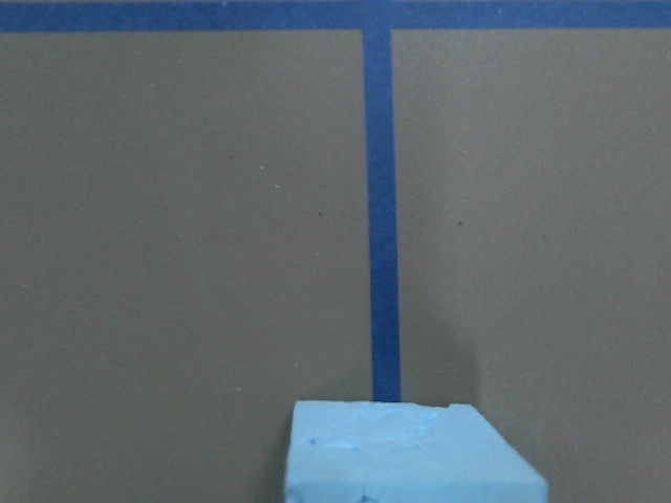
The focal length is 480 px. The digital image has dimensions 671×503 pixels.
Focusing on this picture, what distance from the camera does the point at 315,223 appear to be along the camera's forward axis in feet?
0.60

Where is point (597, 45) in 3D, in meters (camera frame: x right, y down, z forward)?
(0.100, -0.078, 0.184)

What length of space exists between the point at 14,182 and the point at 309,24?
126 millimetres

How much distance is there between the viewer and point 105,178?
18.1 cm

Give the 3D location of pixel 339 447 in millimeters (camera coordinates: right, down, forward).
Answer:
(1, 56, 136)

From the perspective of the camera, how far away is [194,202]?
0.18m

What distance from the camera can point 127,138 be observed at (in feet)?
0.59

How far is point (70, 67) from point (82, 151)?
32 mm

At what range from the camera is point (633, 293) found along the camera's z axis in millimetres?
185

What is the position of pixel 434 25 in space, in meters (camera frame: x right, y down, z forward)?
(0.037, -0.085, 0.182)

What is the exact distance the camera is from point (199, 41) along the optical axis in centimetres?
18.1

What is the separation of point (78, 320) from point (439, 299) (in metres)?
0.14

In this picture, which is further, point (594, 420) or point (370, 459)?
point (594, 420)

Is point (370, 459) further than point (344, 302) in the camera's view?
No

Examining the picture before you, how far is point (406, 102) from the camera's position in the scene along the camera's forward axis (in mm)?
183

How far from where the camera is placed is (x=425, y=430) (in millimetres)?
149

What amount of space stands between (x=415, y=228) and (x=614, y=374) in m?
0.10

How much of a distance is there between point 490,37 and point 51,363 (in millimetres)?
206

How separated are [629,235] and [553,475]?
3.81 inches

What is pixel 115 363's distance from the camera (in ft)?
0.60
